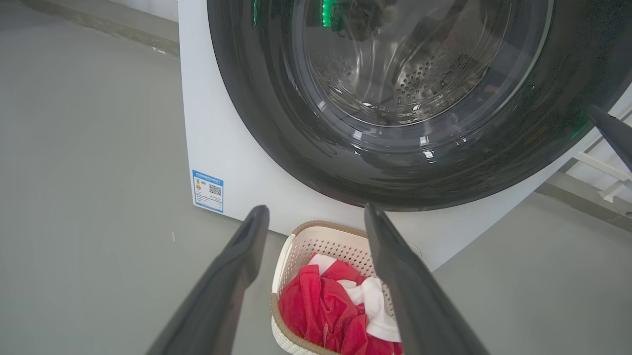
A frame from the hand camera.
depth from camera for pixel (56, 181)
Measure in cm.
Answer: about 55 centimetres
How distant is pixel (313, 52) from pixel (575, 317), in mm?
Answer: about 983 millimetres
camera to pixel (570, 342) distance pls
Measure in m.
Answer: about 0.57 metres
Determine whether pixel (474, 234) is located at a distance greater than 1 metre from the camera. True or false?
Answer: false
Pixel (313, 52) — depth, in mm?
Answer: about 337 millimetres
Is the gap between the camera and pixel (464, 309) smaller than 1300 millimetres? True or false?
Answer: true
